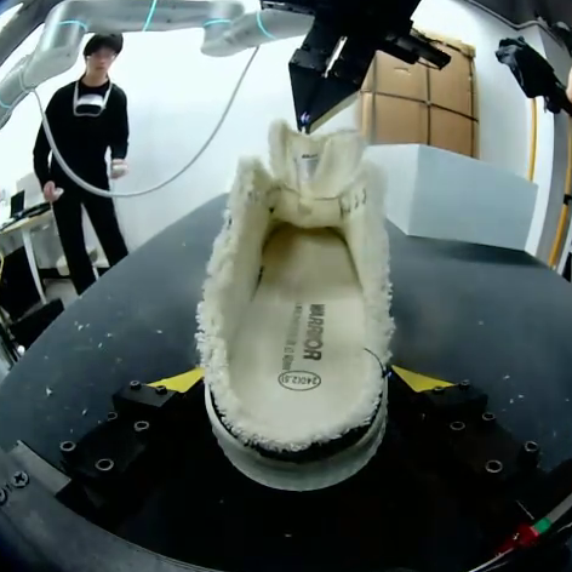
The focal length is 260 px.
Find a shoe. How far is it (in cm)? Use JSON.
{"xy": [295, 333], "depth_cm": 12.6}
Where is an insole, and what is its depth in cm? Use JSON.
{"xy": [297, 358], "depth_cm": 11.1}
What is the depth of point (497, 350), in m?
0.141
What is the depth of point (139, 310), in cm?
17.2
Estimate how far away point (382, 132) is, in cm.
120.2
